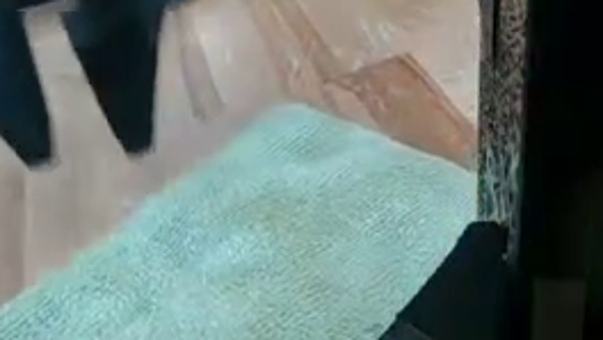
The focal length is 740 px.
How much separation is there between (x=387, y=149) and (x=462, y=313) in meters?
0.241

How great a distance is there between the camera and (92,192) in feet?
1.123

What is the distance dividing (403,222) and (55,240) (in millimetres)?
140

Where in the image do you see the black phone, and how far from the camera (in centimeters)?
[576,17], 5.9 centimeters

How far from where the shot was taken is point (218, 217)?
0.307m

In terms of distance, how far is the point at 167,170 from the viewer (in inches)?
13.48

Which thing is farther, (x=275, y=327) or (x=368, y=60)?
(x=368, y=60)

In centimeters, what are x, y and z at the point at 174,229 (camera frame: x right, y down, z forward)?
(-4.7, 2.3, 30.8)

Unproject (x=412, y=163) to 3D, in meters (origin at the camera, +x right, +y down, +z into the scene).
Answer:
(0.046, -0.003, 0.300)

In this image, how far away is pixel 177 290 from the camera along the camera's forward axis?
28.1 cm

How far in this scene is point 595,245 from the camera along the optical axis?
0.218 feet

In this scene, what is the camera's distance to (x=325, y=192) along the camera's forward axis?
0.989 feet

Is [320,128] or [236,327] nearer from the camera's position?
[236,327]

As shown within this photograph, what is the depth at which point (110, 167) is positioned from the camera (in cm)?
35.2

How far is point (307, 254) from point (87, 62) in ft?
0.397

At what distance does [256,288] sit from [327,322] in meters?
0.033

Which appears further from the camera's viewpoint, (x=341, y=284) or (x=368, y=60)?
(x=368, y=60)

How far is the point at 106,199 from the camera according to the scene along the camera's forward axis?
1.100 ft
